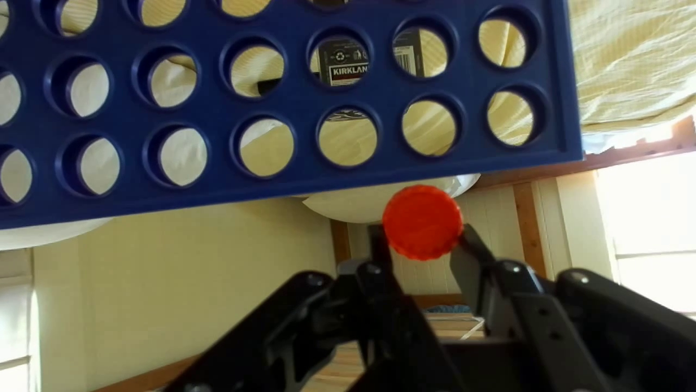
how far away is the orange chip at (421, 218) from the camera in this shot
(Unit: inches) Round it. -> 6 in
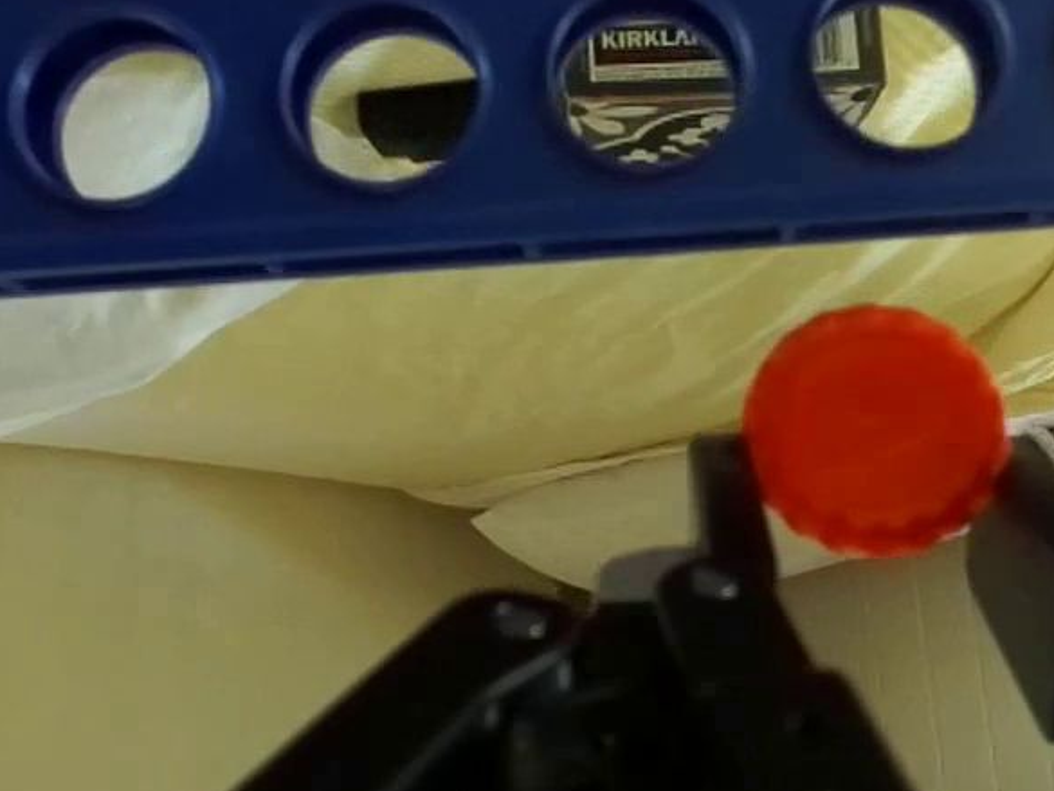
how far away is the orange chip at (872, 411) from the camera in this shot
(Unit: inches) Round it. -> 6 in
